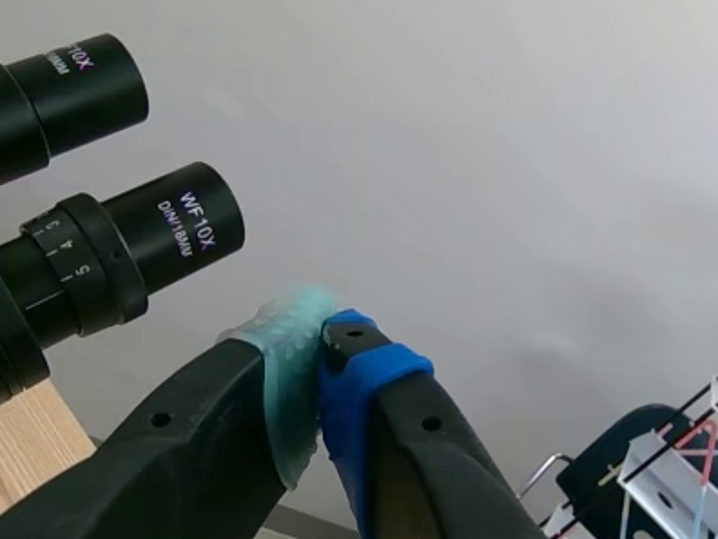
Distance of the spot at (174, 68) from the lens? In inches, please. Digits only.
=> 39.1
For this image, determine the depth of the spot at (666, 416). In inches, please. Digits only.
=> 43.5
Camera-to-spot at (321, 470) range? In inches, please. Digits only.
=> 55.7
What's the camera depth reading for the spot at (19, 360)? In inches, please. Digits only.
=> 6.7
